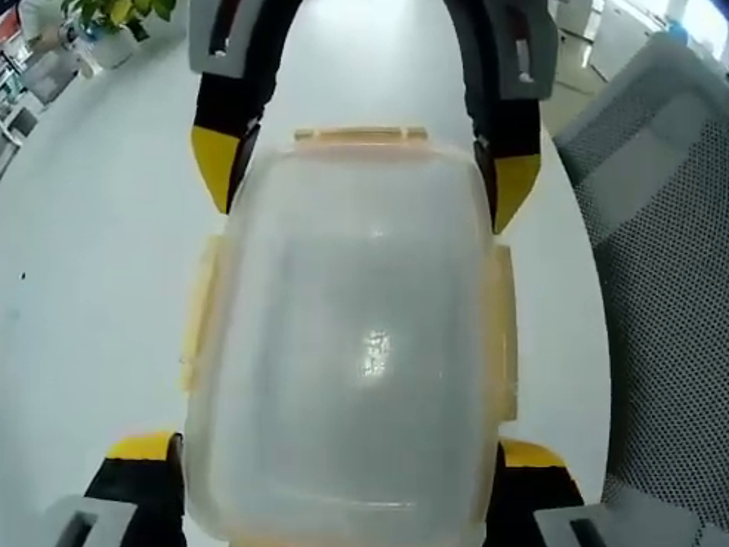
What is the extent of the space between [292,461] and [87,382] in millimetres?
192

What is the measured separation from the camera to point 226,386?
14.7cm

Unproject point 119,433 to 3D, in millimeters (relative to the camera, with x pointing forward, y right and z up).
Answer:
(152, -177, -114)

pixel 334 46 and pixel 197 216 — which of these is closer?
pixel 197 216

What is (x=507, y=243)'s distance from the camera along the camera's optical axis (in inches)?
7.58

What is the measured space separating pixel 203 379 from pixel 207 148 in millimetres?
115

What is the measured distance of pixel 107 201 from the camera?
0.243m

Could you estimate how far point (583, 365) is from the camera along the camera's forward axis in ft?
0.517

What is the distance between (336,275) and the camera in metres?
0.175

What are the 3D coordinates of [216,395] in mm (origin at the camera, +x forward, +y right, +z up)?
(143, -77, -64)

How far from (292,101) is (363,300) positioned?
0.217 meters

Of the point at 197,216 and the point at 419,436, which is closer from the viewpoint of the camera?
the point at 419,436

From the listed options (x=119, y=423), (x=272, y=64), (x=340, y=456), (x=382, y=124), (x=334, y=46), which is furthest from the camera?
(x=334, y=46)

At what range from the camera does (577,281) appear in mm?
180

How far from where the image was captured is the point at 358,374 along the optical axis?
0.154 m

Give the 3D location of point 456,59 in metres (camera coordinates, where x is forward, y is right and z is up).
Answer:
(0.288, 0.109, 0.246)

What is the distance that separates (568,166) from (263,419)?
1.016 feet

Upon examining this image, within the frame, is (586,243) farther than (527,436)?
Yes

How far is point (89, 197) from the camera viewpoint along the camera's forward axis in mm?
252

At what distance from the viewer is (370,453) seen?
0.135 metres

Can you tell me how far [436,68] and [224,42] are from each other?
0.923 ft

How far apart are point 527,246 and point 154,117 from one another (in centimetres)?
42.4

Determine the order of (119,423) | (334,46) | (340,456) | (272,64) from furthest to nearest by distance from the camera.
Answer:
1. (334,46)
2. (119,423)
3. (340,456)
4. (272,64)
